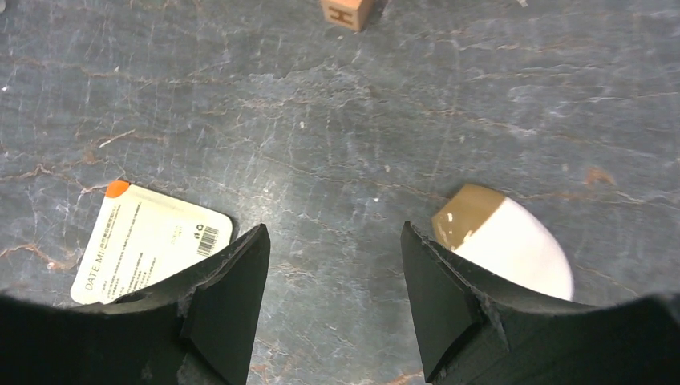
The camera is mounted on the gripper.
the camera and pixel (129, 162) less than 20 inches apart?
yes

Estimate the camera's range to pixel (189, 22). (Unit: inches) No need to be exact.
It's about 11 inches away.

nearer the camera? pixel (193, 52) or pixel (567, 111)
Pixel (567, 111).

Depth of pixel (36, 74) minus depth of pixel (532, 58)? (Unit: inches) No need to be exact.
2 inches behind.

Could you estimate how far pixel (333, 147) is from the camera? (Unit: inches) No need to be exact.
Roughly 10 inches.

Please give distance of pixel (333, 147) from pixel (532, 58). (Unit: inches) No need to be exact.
About 6 inches apart.

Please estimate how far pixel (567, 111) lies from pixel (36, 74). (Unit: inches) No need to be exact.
About 17 inches.

